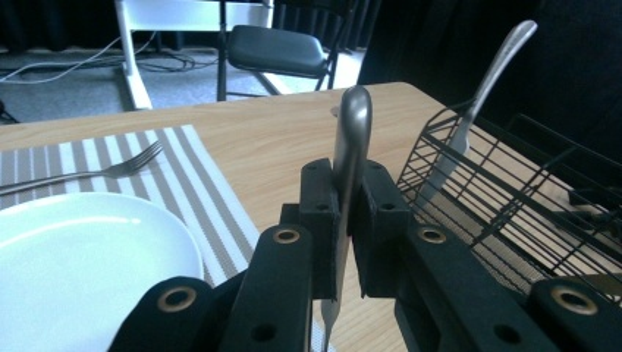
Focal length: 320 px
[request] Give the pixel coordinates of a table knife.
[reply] (351, 138)
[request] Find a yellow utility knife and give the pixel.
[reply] can't see any yellow utility knife
